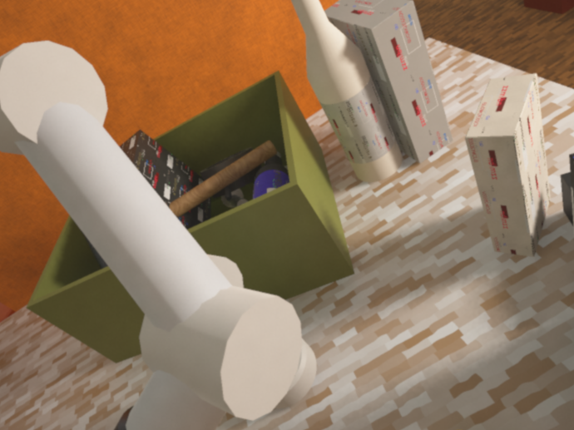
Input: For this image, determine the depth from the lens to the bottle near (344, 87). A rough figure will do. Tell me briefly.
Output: Roughly 54cm from the viewpoint.
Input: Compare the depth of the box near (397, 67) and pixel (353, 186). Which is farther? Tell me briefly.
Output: Pixel (353, 186), by depth.
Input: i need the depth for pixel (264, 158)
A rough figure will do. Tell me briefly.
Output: About 65cm.
